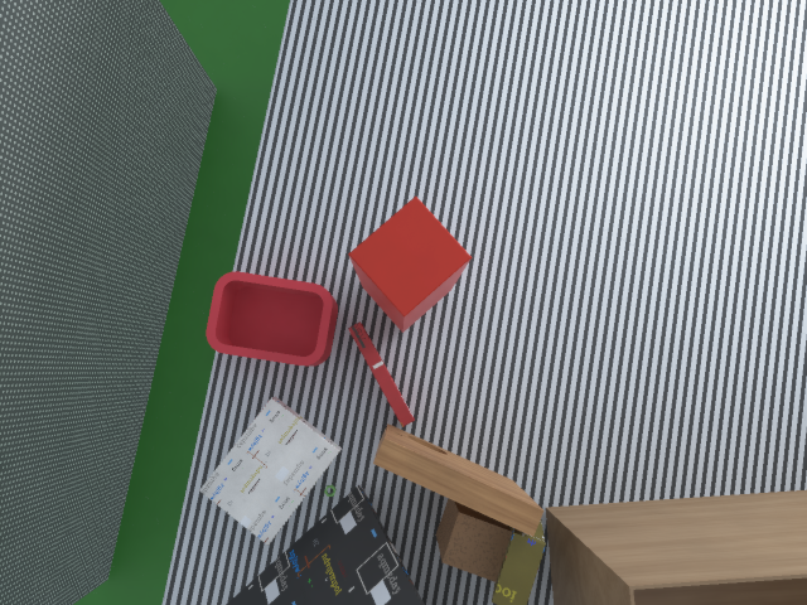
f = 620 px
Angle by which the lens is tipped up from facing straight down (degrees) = 6
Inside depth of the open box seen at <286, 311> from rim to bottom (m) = 0.043
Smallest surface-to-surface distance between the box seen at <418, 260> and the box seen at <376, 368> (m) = 0.024
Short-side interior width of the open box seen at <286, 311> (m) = 0.058
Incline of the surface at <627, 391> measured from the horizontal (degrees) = 0
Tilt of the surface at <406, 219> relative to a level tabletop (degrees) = 0
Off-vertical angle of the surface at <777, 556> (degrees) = 0
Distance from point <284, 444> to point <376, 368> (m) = 0.111
